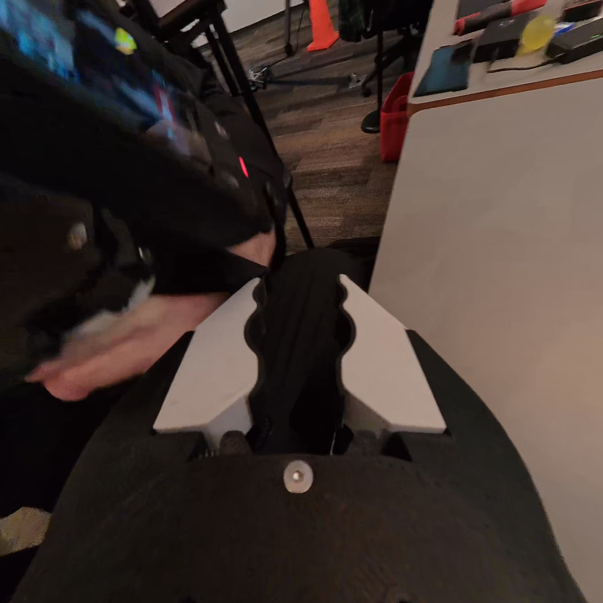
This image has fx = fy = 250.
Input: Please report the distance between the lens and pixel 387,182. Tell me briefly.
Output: 141.6 cm.
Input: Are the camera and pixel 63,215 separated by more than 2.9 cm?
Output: Yes.
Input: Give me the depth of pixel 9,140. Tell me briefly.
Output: 4.3 cm.
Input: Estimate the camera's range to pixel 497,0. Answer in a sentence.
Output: It's about 60.9 cm away.
